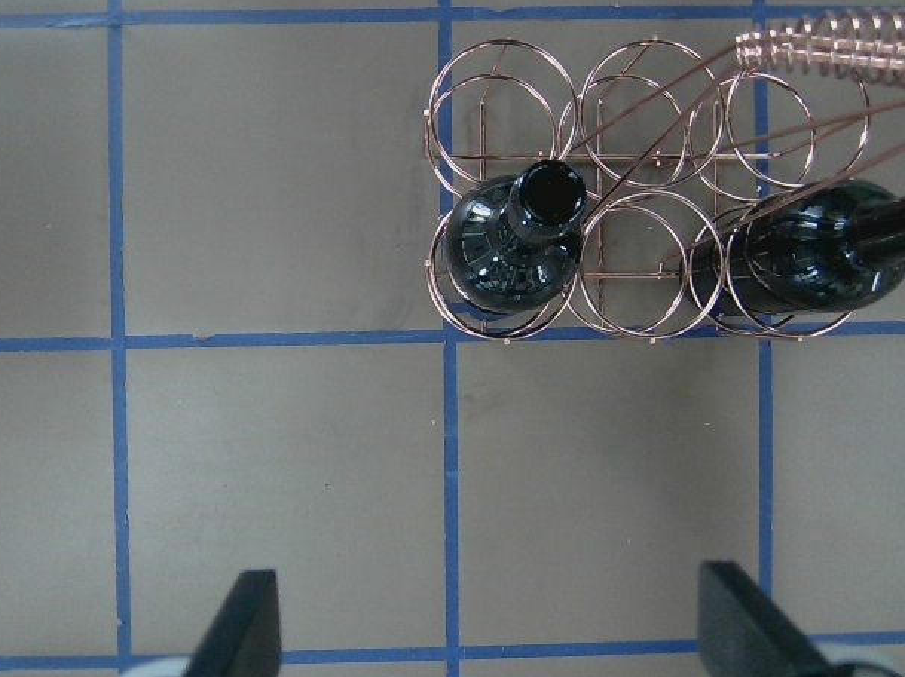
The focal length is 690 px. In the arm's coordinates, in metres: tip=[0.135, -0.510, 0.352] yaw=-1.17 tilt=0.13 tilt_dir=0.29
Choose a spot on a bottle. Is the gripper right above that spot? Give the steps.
Bottle: at (537, 199)
Spot straight below the gripper: (444, 422)
Offset right in the picture ≈ 0.030 m
Offset up in the picture ≈ 0.110 m
Picture right, in the arm's axes = (cos(yaw), sin(yaw)) = (cos(-1.17), sin(-1.17)) = (0.390, -0.921)
Picture up, in the arm's axes = (-sin(yaw), cos(yaw)) = (0.921, 0.390)
Move = offset right · picture right + offset up · picture up = 0.030 · (0.390, -0.921) + 0.110 · (0.921, 0.390) = (0.113, 0.015) m
Target = tip + move = (0.135, -0.510) + (0.113, 0.015) = (0.248, -0.495) m
Distance to move = √(0.113² + 0.015²) = 0.114 m
Lined up (within 0.02 m)? 0.114 ≥ 0.02, so no
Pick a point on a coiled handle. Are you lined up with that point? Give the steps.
Coiled handle: at (850, 40)
Spot straight below the gripper: (444, 422)
Offset right in the picture ≈ 0.106 m
Offset up in the picture ≈ 0.138 m
Picture right, in the arm's axes = (cos(yaw), sin(yaw)) = (cos(-1.17), sin(-1.17)) = (0.390, -0.921)
Picture up, in the arm's axes = (-sin(yaw), cos(yaw)) = (0.921, 0.390)
Move = offset right · picture right + offset up · picture up = 0.106 · (0.390, -0.921) + 0.138 · (0.921, 0.390) = (0.168, -0.044) m
Target = tip + move = (0.135, -0.510) + (0.168, -0.044) = (0.303, -0.554) m
Distance to move = √(0.168² + (-0.044)²) = 0.174 m
Lined up (within 0.02 m)? 0.174 ≥ 0.02, so no
